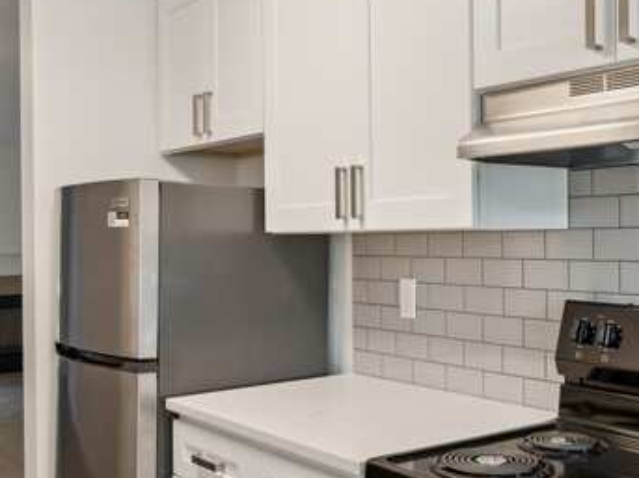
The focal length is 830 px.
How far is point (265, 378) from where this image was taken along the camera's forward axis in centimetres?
262

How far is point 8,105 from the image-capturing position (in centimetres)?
662

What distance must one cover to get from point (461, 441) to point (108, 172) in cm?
183

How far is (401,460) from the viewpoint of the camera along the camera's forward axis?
162 centimetres

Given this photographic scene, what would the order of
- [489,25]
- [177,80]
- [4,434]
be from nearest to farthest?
[489,25] → [177,80] → [4,434]

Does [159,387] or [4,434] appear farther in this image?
[4,434]

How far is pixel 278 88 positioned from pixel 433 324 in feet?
2.72

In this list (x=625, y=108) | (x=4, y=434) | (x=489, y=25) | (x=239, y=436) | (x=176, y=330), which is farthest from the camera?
(x=4, y=434)

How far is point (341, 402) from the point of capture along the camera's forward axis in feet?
7.38

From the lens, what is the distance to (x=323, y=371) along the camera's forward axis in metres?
2.79

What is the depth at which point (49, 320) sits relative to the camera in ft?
9.56

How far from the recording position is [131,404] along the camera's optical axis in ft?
7.93

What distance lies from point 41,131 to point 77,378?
88cm

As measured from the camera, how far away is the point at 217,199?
2543 mm

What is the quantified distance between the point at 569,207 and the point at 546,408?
1.67ft

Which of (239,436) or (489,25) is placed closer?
(489,25)

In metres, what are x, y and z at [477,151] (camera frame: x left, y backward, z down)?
(-0.33, -1.68, -0.18)

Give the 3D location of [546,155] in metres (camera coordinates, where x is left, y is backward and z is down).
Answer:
(-0.48, -1.69, -0.18)

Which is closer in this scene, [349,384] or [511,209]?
[511,209]

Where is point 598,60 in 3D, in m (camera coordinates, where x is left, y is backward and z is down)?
(-0.52, -1.49, -0.33)

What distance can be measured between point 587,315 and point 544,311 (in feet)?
0.77

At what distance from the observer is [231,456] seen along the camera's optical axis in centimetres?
210

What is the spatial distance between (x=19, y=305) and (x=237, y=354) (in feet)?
22.9
